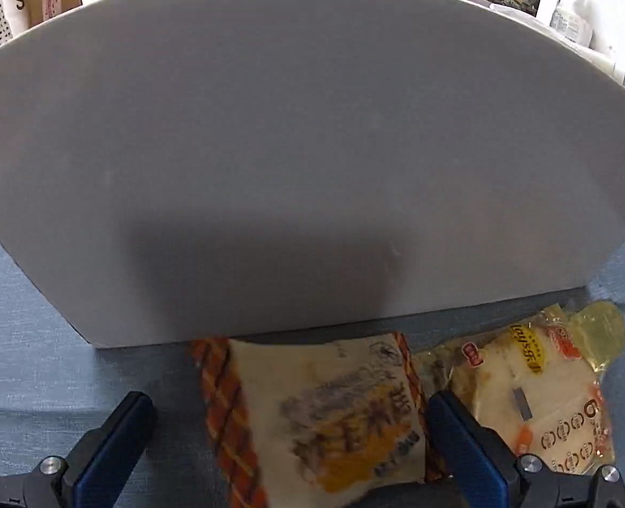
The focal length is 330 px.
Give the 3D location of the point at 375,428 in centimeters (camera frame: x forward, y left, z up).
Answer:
(8.5, -1.9, -5.0)

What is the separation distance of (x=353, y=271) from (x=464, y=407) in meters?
0.06

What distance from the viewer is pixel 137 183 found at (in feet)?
0.21

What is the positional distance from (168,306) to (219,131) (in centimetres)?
6.3

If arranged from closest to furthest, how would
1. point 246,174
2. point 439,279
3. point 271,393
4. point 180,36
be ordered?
point 180,36
point 246,174
point 271,393
point 439,279

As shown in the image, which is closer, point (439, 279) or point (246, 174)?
point (246, 174)

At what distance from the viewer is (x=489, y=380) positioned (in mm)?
98

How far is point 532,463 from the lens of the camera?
0.06 m

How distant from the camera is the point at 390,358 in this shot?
104 millimetres

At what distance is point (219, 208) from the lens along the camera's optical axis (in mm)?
73

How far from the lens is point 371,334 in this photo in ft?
0.41

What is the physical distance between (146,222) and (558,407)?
5.94 inches

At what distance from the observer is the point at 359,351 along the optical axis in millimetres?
104

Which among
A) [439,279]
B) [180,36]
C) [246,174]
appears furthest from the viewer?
[439,279]

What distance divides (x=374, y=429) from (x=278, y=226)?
63mm

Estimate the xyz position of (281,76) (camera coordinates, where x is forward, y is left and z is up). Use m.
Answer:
(0.053, 0.005, 0.032)

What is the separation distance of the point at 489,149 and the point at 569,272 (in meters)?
0.11

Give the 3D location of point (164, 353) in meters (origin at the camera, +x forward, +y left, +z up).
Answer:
(0.116, 0.058, -0.038)

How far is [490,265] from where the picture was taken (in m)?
0.11

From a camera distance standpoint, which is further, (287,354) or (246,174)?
(287,354)

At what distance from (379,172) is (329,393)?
0.06m

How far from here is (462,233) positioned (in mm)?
95
